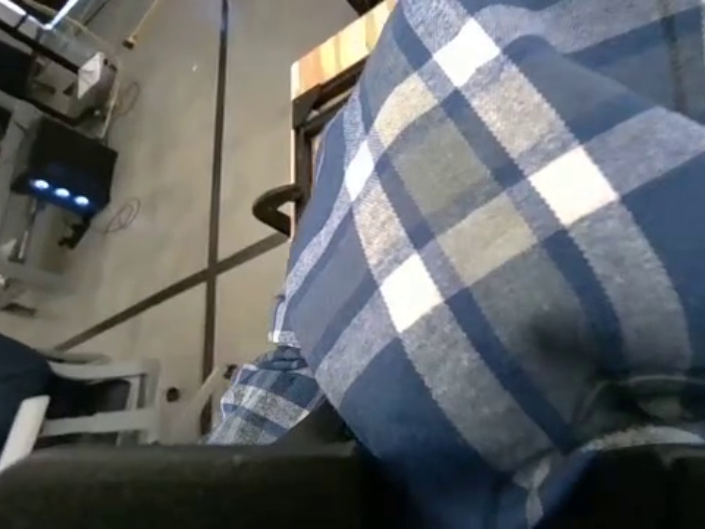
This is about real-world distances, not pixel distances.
1. What's the distance between point 419,196 and point 100,315?
317 centimetres
2. Which is closer to where the photo was taken from, point 340,60 or point 219,378?
point 340,60
3. How much more distant from the viewpoint is point 181,350 than point 576,88?
219 centimetres
4. Based on this photo, what's the distance between point 340,60 and point 181,350?
183 centimetres
